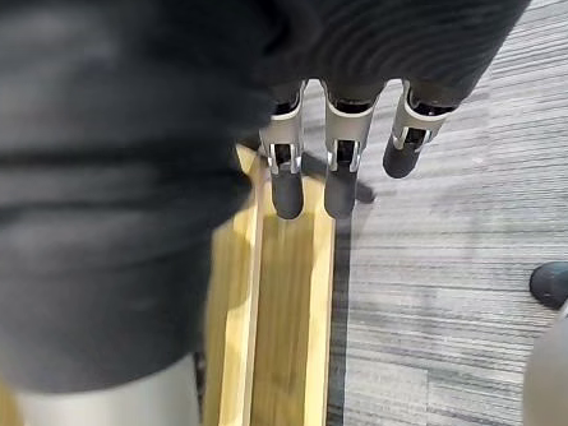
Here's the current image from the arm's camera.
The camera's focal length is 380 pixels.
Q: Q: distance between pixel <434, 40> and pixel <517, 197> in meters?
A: 0.526
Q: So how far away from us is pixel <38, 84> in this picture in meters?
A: 0.042
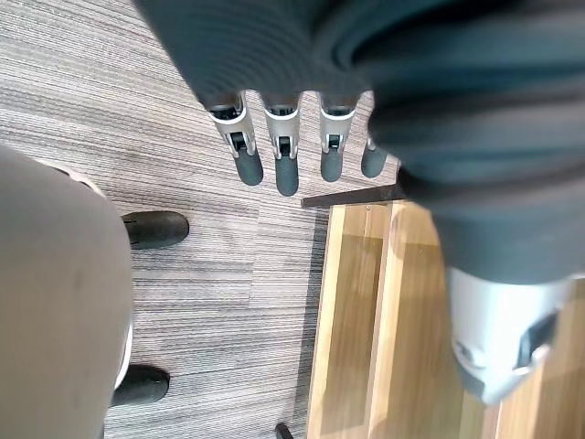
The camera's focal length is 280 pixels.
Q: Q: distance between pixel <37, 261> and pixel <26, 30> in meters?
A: 0.527
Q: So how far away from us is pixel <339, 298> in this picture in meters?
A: 0.564
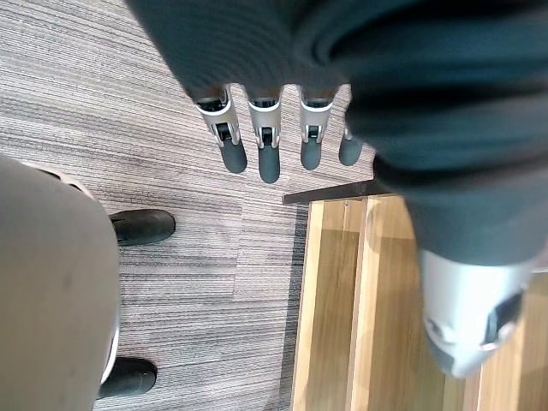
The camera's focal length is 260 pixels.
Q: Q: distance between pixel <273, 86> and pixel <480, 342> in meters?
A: 0.099
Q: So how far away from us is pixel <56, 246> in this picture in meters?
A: 0.135
